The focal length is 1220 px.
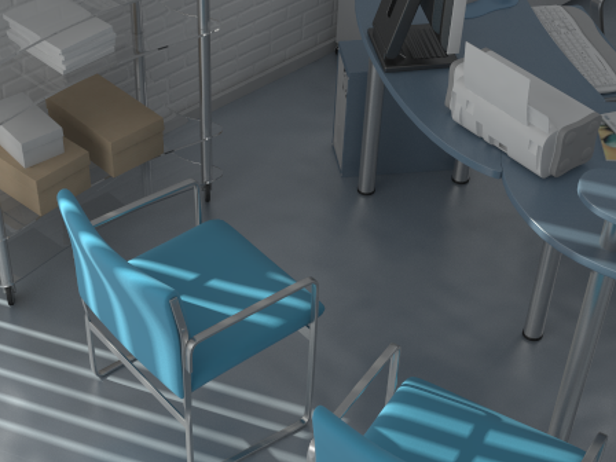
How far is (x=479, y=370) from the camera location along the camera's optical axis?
360cm

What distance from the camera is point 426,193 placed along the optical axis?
4.26m

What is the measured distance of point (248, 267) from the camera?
330 cm

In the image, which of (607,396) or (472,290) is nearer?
(607,396)

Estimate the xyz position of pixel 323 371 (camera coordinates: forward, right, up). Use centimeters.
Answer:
(357, 5, -41)

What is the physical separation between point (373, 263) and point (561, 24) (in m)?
0.92

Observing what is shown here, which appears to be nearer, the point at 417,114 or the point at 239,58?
the point at 417,114

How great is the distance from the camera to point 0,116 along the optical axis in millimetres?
3346

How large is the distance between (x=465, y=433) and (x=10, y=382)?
1.38 metres

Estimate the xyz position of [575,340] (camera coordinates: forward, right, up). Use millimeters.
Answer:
(3055, 660, -273)

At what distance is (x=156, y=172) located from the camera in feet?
13.4

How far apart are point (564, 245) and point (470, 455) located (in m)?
0.53

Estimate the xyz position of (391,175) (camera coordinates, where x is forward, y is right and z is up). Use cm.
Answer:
(433, 29, 19)

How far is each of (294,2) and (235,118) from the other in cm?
51

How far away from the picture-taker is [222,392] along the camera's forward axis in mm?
3485

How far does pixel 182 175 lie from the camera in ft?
13.4

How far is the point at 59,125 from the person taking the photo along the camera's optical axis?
11.8 feet

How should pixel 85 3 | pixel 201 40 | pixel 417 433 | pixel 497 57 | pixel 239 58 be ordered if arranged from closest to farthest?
pixel 417 433 < pixel 497 57 < pixel 85 3 < pixel 201 40 < pixel 239 58

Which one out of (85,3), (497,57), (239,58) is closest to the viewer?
(497,57)

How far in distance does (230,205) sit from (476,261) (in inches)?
33.4

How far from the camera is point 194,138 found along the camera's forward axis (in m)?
3.95

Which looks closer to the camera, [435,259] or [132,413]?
[132,413]

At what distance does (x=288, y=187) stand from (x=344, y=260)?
1.39 ft
